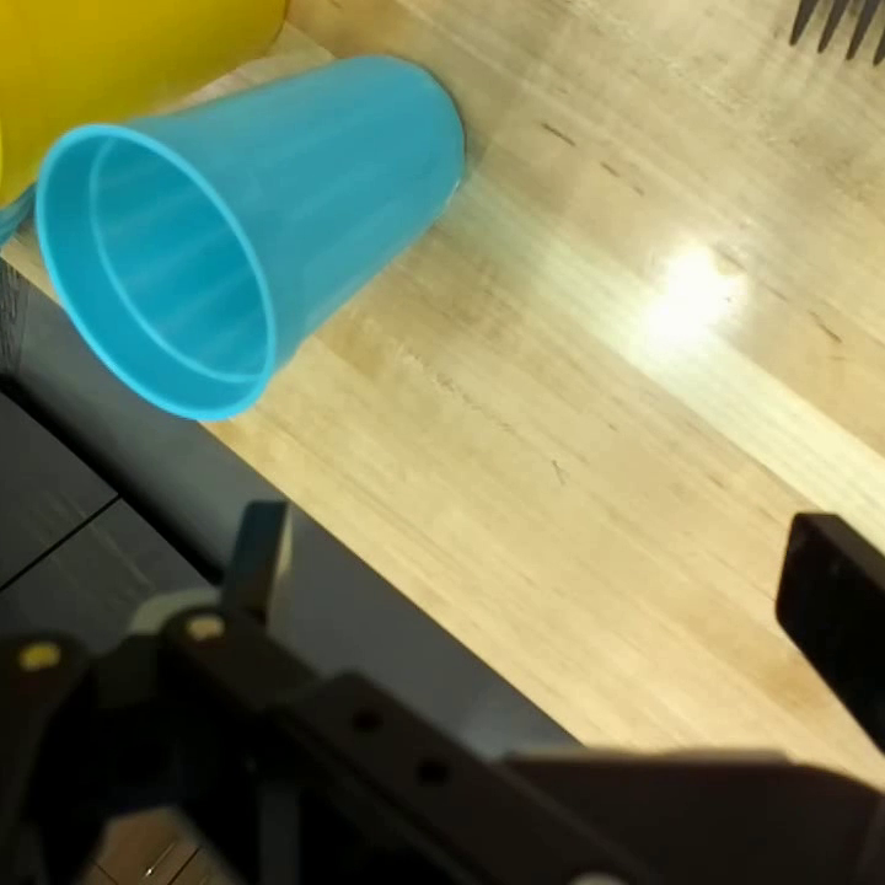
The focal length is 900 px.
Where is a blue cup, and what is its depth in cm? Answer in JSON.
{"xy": [229, 210], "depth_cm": 18.8}
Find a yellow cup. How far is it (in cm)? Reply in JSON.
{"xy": [48, 65], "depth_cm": 21.3}
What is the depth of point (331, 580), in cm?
205.5
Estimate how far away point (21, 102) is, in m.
0.211
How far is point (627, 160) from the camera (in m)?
0.257
